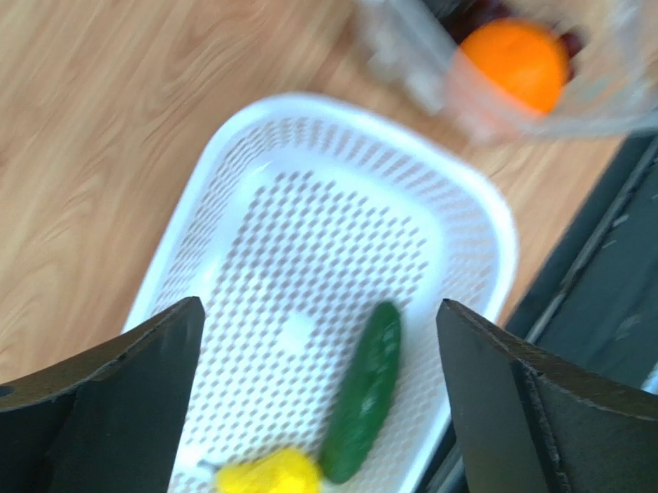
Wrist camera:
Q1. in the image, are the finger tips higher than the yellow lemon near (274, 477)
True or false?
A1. true

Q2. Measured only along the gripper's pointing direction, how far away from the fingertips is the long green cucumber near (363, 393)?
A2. 7 centimeters

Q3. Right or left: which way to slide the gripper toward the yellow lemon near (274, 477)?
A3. left

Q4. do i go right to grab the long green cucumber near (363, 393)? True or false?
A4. true

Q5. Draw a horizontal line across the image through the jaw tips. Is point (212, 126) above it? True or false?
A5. true

